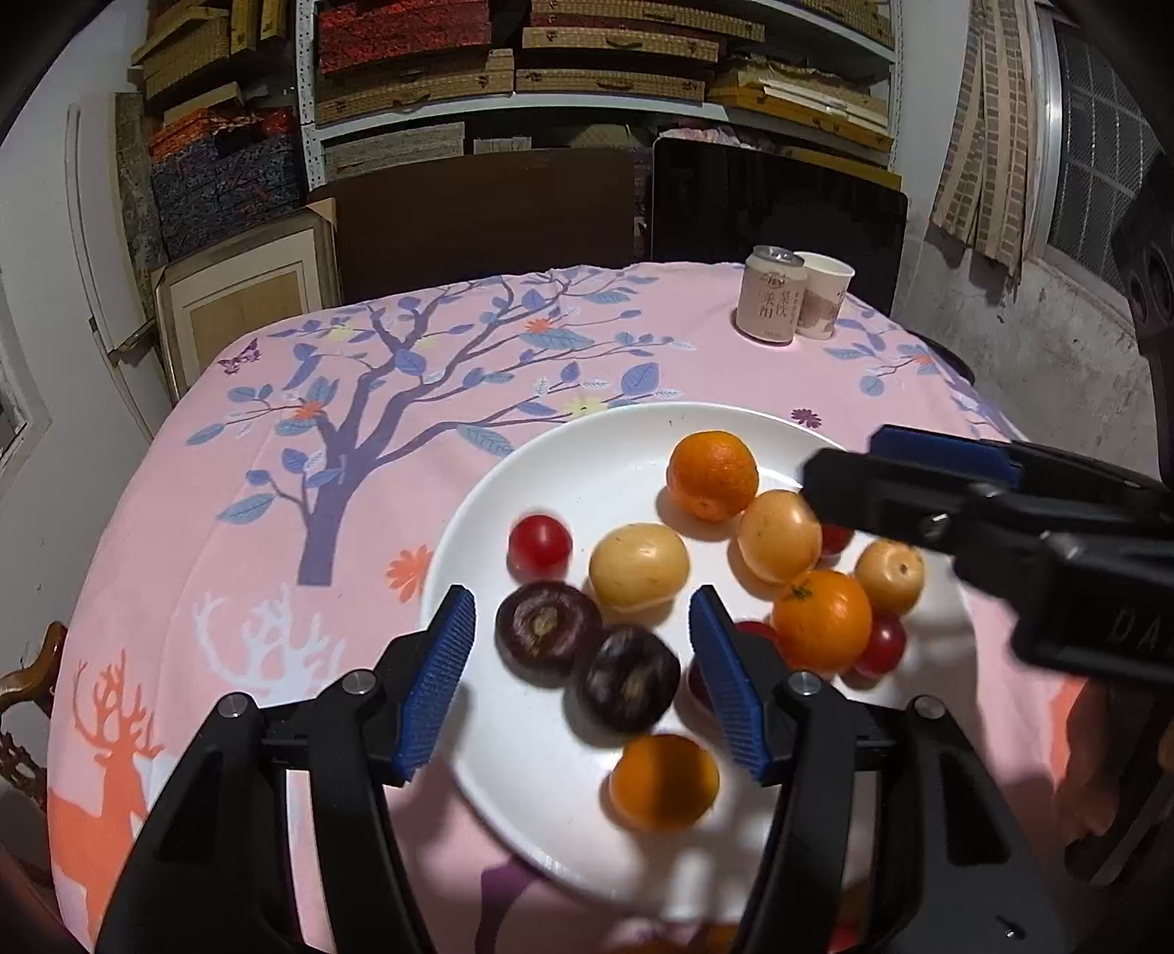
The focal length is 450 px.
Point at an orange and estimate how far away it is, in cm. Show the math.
Pixel: (712, 474)
Edge pixels: (678, 509), (744, 443)
Apparent span = sqrt((744 - 678)^2 + (509 - 443)^2) = 93 px
Physical span: about 4.6 cm
Distance = focal length * physical span / apparent span = 450 * 4.6 / 93 = 22.3 cm
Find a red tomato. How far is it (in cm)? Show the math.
Pixel: (540, 545)
Edge pixels: (507, 548), (572, 548)
Apparent span = 572 - 507 = 65 px
Physical span: about 2.9 cm
Distance = focal length * physical span / apparent span = 450 * 2.9 / 65 = 20.1 cm
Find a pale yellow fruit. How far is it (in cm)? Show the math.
Pixel: (639, 567)
Edge pixels: (594, 592), (684, 544)
Apparent span = sqrt((684 - 594)^2 + (592 - 544)^2) = 102 px
Physical span: about 4.2 cm
Distance = focal length * physical span / apparent span = 450 * 4.2 / 102 = 18.5 cm
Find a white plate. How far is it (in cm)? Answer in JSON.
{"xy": [478, 529], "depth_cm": 19.9}
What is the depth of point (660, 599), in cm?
17.9
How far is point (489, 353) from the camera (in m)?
0.381
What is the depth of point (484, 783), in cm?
12.0
